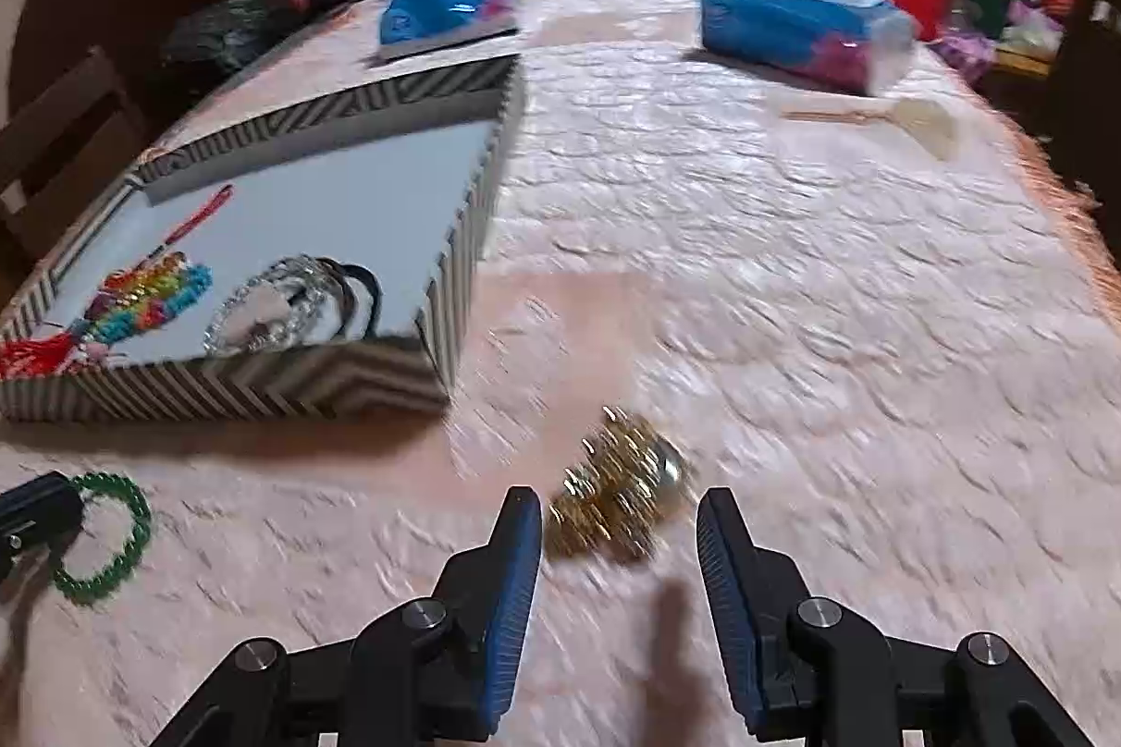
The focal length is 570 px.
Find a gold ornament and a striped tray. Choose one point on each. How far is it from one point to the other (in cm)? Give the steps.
Gold ornament: pixel (611, 498), depth ≈ 14.2 cm
Striped tray: pixel (406, 369), depth ≈ 15.7 cm
Difference in the image plane ≈ 6.7 cm
Depth difference = 15.7 − 14.2 = 1.5 cm
Distance = √(difference in the image plane² + depth difference²) = √(6.7² + 1.5²) = 6.9 cm
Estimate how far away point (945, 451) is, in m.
0.147
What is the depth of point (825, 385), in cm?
16.9
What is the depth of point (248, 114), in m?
0.437
